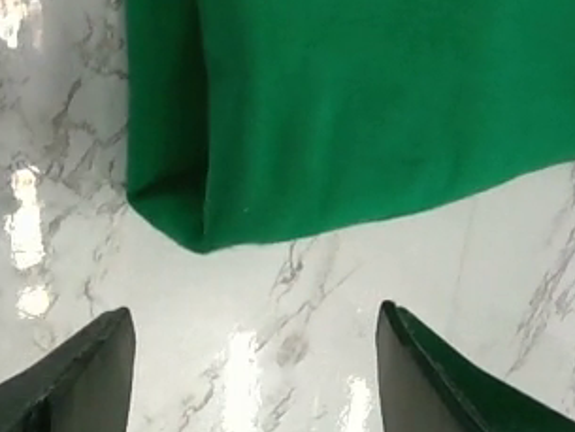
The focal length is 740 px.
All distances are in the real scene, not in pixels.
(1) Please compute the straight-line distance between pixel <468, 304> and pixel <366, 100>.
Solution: The estimated distance from pixel <366, 100> to pixel <468, 304> is 0.138 metres.
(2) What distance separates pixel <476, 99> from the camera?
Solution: Pixel <476, 99> sits 0.210 metres from the camera.
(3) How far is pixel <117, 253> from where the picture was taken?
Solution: Judging by eye, pixel <117, 253> is 0.187 metres from the camera.
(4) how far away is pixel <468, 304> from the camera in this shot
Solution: The camera is separated from pixel <468, 304> by 0.297 metres.
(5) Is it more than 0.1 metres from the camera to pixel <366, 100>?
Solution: yes
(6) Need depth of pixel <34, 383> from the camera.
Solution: From where the picture was taken, pixel <34, 383> is about 0.100 metres away.
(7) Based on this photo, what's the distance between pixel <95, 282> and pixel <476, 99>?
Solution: The actual distance between pixel <95, 282> and pixel <476, 99> is close to 0.116 metres.
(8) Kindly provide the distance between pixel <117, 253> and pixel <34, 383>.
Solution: A straight line from pixel <117, 253> to pixel <34, 383> would be 0.089 metres long.
